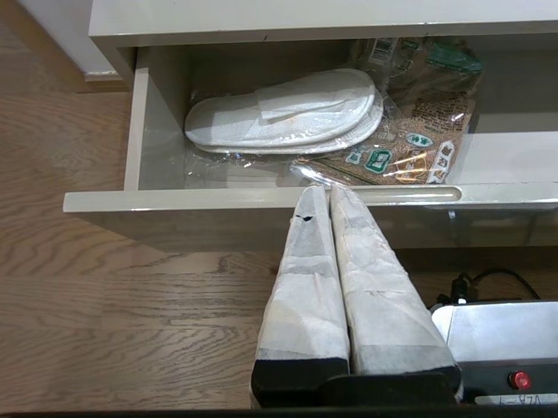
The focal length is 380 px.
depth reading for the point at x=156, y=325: 887 millimeters
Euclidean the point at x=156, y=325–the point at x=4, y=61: 908 millimeters
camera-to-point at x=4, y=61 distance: 1135 millimeters
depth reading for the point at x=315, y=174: 488 millimeters
